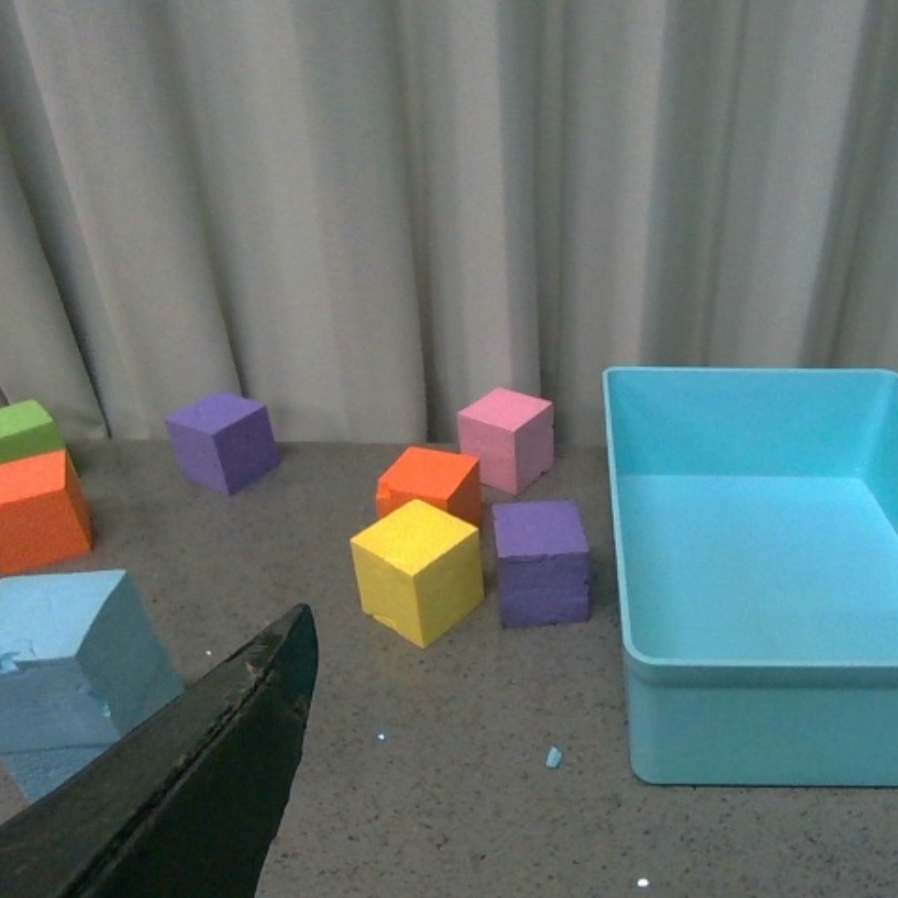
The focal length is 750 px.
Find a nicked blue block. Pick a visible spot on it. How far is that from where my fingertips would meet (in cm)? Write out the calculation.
Where the fingertips would meet: pixel (605, 625), depth ≈ 10.0 cm
Nicked blue block: pixel (57, 663), depth ≈ 30.7 cm
Forward = object depth − fingertip depth = 30.7 − 10.0 = 20.7 cm
Right of the fingertips ≈ -21.2 cm
Down from the fingertips ≈ 6.3 cm
Distance = √(forward² + right² + down²) = √(20.7² + (-21.2)² + 6.3²) = 30.3 cm
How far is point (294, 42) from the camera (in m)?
0.53
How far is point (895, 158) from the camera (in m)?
0.62
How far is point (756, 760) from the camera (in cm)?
36.5
